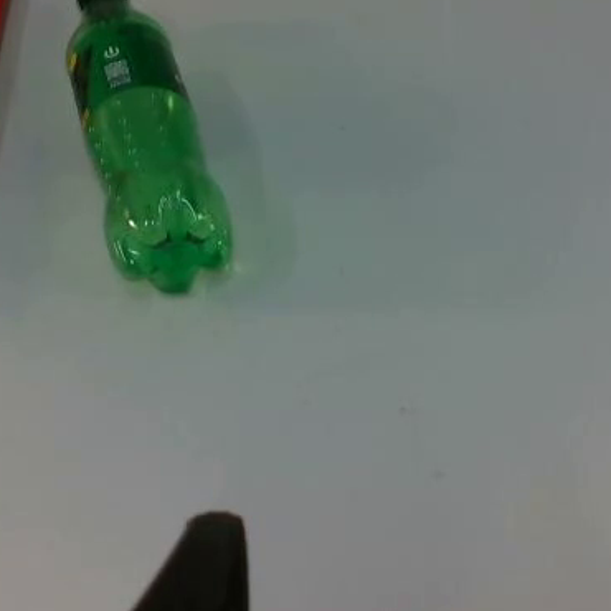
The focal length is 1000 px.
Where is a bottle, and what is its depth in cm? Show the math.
Position in the image: (165, 207)
Edges: (86, 141), (194, 117)
Apparent size = sqrt((194 - 86)^2 + (141 - 117)^2) = 111 px
Physical size: about 5.7 cm
Distance = focal length * physical size / apparent size = 1000 * 5.7 / 111 = 51.4 cm
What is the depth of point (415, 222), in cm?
53.5
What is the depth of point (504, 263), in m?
0.515
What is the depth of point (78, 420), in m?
0.458
